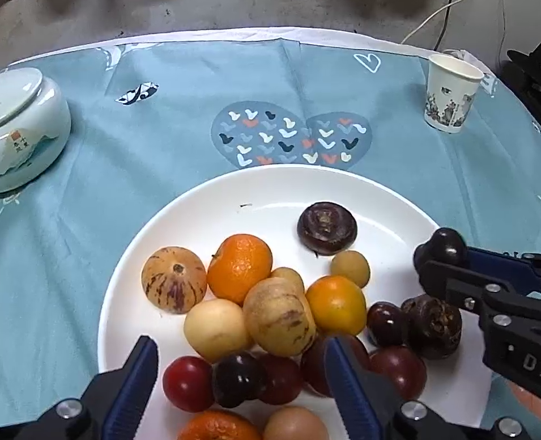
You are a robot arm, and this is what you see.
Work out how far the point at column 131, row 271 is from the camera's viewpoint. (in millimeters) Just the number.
207
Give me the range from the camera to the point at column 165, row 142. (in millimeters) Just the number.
319
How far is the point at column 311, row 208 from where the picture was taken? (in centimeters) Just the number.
25.6
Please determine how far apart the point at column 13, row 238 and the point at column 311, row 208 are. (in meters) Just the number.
0.248
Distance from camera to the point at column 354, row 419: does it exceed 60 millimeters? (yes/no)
yes
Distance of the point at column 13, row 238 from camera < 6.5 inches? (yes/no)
no
